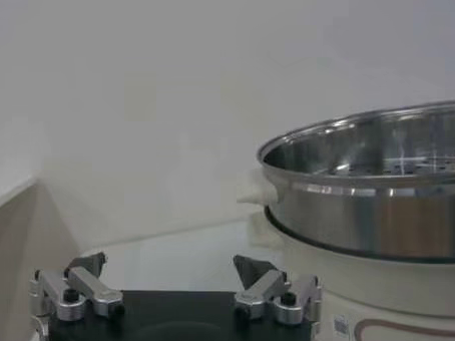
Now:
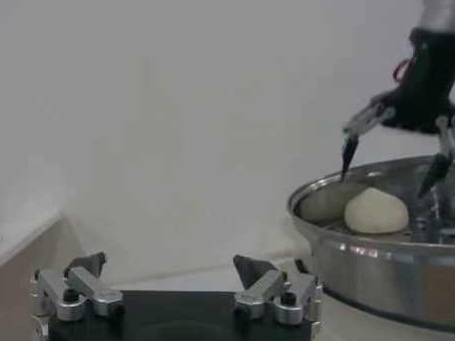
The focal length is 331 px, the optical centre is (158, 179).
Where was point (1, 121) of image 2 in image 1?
out of view
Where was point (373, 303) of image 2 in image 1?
[336, 241]
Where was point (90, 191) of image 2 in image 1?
[65, 153]
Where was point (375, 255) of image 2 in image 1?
[340, 193]
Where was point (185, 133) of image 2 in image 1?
[161, 93]
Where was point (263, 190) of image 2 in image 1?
[239, 149]
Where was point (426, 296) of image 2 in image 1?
[384, 229]
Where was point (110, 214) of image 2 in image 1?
[86, 176]
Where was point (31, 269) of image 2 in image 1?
[8, 234]
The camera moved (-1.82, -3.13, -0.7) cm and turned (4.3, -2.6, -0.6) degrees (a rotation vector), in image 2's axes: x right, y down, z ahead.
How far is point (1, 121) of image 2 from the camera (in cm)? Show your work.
Same point in image 1: out of view, so can't triangulate
Depth ≈ 78.8 cm
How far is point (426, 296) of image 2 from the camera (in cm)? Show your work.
Same point in image 1: (384, 229)
Lens distortion: small
Corrected for the turn = (384, 229) rotated by (-4.3, 2.6, 0.6) degrees = (410, 259)
Shift in y = 259 − 296 = -37 px
Pixels from centre = 259 − 179 = 80 px
Depth = (focal length × move down − pixels from centre × move ahead) ÷ shift = (331 × (-3.13) − 80 × (-0.7)) ÷ (-37) = (-1036.03 − (-56)) ÷ (-37) = -980.03 ÷ (-37) = 26.5 cm
